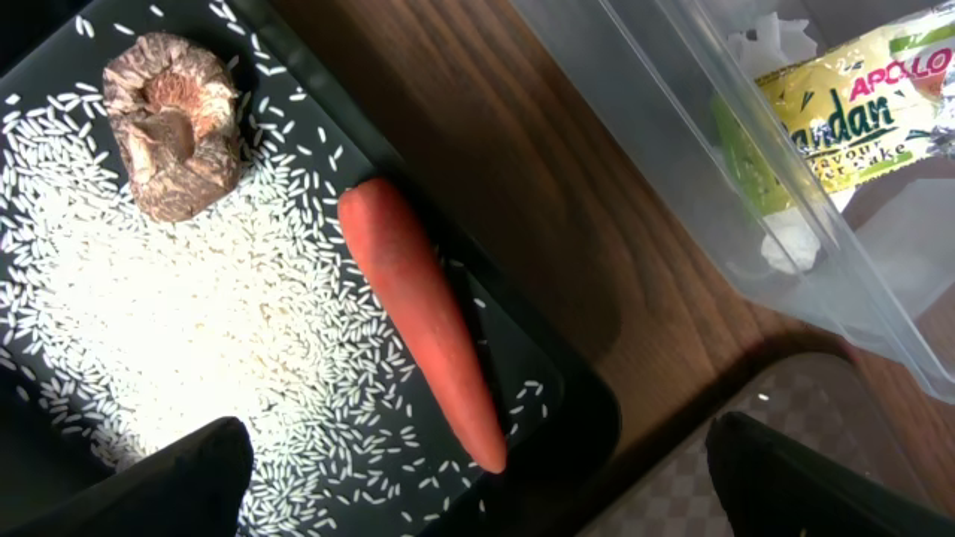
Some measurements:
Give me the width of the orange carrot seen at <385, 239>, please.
2.5 cm

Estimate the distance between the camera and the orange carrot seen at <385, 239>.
18.2 cm

